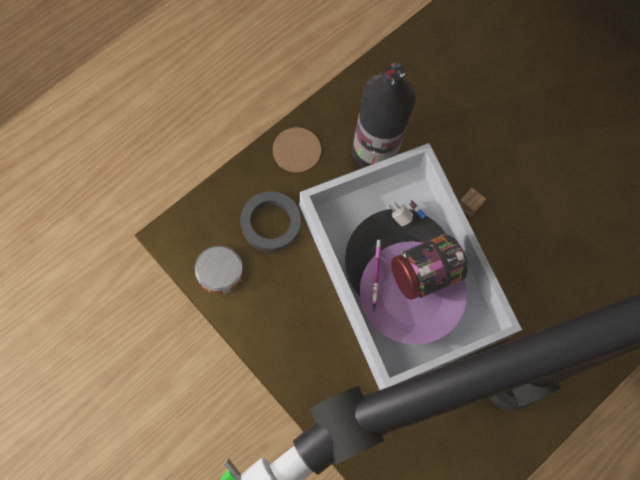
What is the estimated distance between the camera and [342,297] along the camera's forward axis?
138.1 centimetres

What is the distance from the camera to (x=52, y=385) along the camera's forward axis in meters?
1.968

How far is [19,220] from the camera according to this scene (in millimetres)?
2094

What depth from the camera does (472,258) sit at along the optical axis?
4.601ft

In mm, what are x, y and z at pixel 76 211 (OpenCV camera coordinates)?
(-668, -78, 2107)

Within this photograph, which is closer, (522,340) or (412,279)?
(522,340)

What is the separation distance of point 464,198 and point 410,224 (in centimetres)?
11.3

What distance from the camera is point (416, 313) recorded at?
4.542ft

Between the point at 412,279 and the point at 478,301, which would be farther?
the point at 478,301

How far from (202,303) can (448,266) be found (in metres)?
0.449

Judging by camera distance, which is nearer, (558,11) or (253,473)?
(253,473)

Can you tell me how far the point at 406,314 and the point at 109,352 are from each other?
94.7 centimetres

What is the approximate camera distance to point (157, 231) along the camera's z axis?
4.725ft

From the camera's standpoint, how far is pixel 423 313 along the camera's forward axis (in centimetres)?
138.4

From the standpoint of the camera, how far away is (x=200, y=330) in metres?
2.024

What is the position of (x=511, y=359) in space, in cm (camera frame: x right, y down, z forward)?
(23.5, 14.7, 94.4)

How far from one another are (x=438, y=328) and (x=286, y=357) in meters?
0.276

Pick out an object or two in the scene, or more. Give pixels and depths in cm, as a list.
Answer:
- block (471, 202): 144.4 cm
- can (219, 269): 138.7 cm
